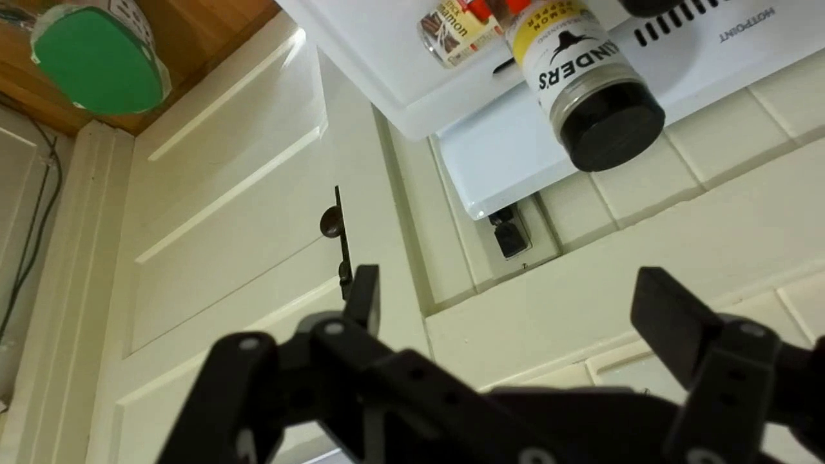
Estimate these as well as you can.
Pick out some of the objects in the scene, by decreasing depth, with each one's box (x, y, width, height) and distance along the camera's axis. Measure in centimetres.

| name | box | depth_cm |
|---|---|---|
| cream cabinet door | [0, 106, 72, 293] | 140.3 |
| cream cabinet door | [87, 14, 342, 450] | 115.0 |
| green container | [31, 5, 139, 109] | 113.3 |
| white Hotpoint appliance | [279, 0, 546, 220] | 51.3 |
| small spice jar | [417, 0, 86, 68] | 35.1 |
| spice jar with black lid | [487, 0, 178, 171] | 30.6 |

